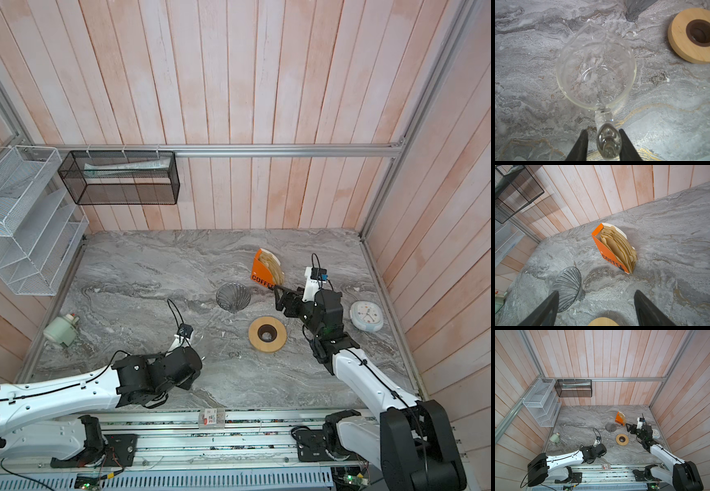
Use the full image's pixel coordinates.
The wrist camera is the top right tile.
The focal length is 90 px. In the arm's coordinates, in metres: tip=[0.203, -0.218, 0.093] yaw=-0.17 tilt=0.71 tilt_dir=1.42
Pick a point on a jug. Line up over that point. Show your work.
Jug: pixel (596, 72)
Where the gripper would land: (602, 135)
Offset right in the picture ≈ -0.013 m
Offset up in the picture ≈ 0.096 m
Picture right, in the arm's axes = (cos(yaw), sin(yaw)) = (cos(-0.17), sin(-0.17)) = (0.986, -0.169)
Picture up, in the arm's axes = (-sin(yaw), cos(yaw)) = (0.169, 0.986)
Move = offset right * picture right + offset up * picture up = -0.013 * (0.986, -0.169) + 0.096 * (0.169, 0.986) = (0.003, 0.097) m
Goal = tip + move = (0.203, -0.218) + (0.003, 0.097) = (0.206, -0.121) m
Distance to move = sqrt(0.003^2 + 0.097^2) = 0.097 m
Lined up before the move (within 0.02 m)? 0.097 >= 0.02, so no
